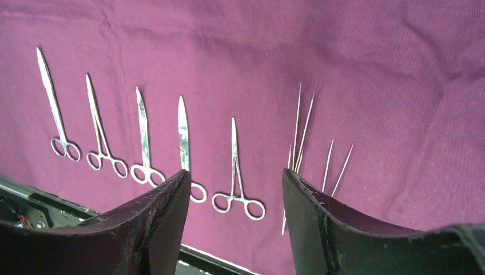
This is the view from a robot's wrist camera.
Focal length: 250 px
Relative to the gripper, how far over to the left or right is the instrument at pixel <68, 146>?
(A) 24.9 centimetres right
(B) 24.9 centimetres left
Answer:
B
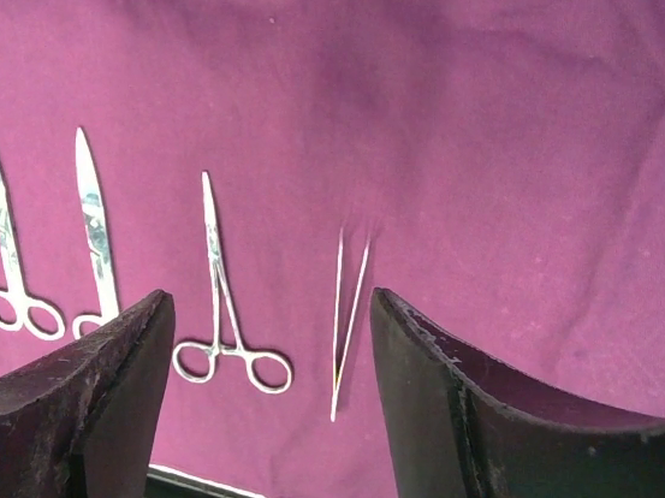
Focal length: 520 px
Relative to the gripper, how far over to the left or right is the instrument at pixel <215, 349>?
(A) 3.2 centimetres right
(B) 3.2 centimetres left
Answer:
B
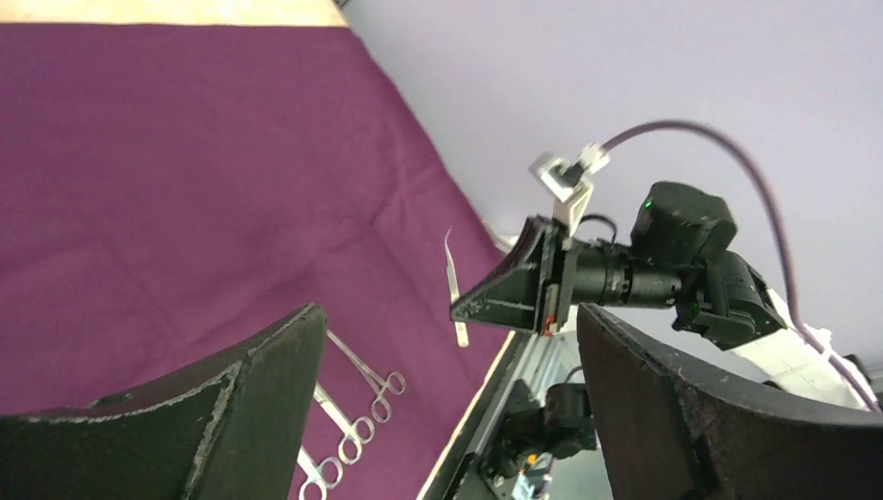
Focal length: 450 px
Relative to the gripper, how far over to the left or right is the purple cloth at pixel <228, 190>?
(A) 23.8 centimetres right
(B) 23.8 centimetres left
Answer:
B
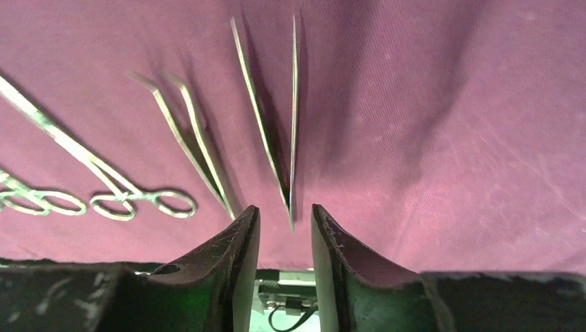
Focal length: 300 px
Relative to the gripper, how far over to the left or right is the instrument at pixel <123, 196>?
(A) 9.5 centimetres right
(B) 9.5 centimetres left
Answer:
B
